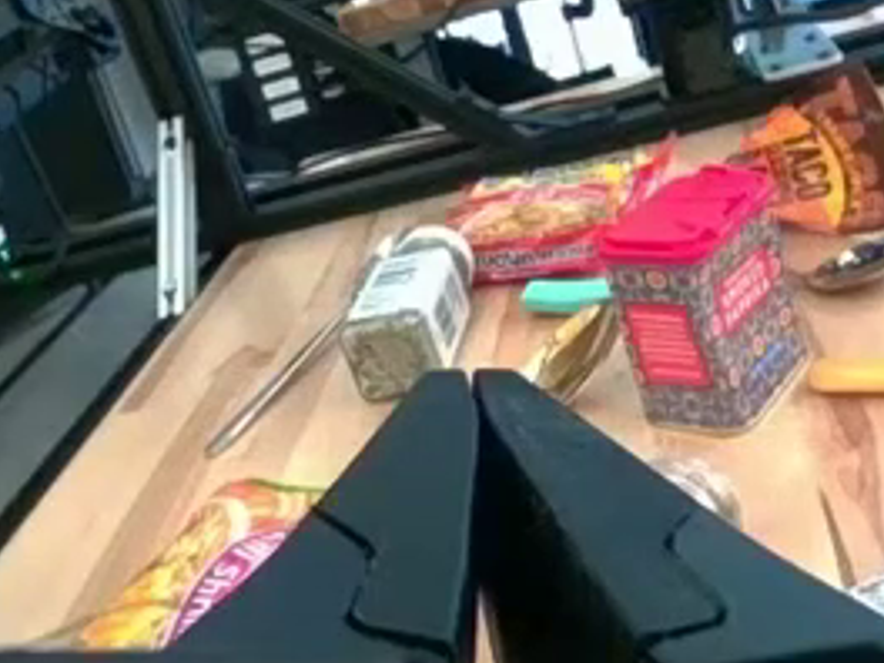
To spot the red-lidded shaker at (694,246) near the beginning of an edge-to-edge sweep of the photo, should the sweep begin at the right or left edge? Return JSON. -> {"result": "right"}
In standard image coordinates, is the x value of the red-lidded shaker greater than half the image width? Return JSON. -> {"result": "yes"}
